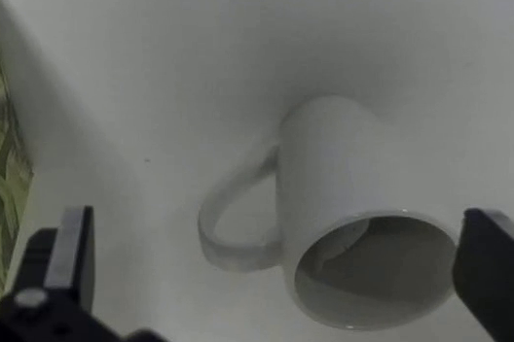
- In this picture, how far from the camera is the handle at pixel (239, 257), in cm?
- The handle at pixel (239, 257) sits about 29.0 cm away.
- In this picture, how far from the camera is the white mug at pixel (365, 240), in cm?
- The white mug at pixel (365, 240) sits about 31.7 cm away.
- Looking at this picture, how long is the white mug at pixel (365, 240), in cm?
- It's 10.5 cm long.
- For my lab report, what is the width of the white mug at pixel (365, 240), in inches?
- Just about 2.8 in.
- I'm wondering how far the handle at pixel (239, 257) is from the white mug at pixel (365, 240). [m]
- Close to 0.065 m.
